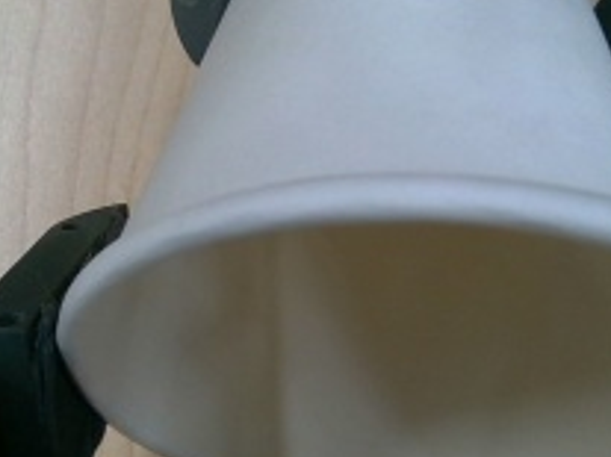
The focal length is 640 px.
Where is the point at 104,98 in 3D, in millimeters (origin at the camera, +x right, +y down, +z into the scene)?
(-54, -35, 172)

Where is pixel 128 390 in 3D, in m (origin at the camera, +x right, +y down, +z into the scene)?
(-0.022, 0.020, 0.078)

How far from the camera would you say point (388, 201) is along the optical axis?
0.151ft

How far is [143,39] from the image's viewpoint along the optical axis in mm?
177

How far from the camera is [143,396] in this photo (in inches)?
3.15

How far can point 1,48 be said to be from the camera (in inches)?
6.59

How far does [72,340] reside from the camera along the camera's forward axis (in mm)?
69

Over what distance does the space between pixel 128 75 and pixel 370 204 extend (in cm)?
14.5

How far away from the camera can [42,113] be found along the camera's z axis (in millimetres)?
168

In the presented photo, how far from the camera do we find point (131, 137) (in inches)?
6.79

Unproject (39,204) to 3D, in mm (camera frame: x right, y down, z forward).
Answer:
(-69, -6, 165)

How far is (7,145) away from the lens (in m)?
0.164

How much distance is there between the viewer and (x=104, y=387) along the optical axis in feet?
0.248
